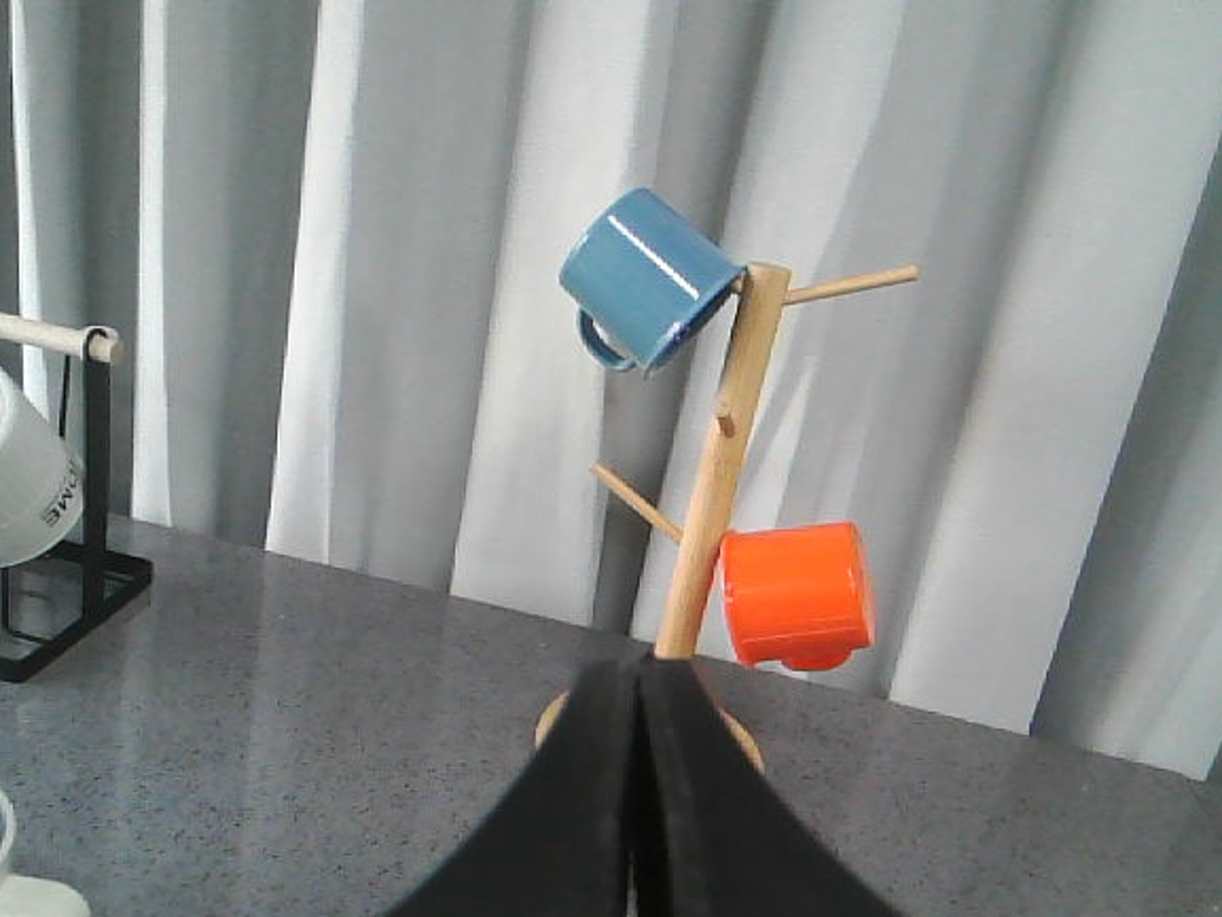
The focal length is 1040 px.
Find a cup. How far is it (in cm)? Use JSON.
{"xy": [647, 276], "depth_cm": 48.0}
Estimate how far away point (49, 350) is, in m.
0.562
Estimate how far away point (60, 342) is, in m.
0.549
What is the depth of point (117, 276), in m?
0.713
